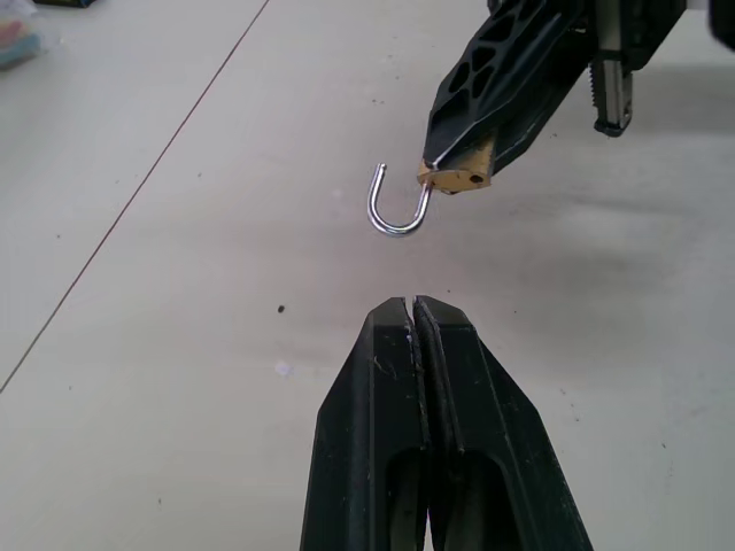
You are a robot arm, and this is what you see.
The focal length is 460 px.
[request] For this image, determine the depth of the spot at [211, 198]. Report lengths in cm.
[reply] Relative to the camera, the spot at [211, 198] sits at a depth of 22.4 cm.
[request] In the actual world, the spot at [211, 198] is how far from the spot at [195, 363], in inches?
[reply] Straight-line distance, the spot at [211, 198] to the spot at [195, 363]: 3.6 in.
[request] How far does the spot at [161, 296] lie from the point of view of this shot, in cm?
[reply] The range from the camera to the spot at [161, 296] is 18.9 cm.
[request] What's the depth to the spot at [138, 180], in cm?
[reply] The spot at [138, 180] is at a depth of 23.2 cm.
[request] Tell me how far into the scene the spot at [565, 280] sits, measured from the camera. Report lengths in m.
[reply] From the lens, the spot at [565, 280] is about 0.188 m away.
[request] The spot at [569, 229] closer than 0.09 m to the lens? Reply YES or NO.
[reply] NO
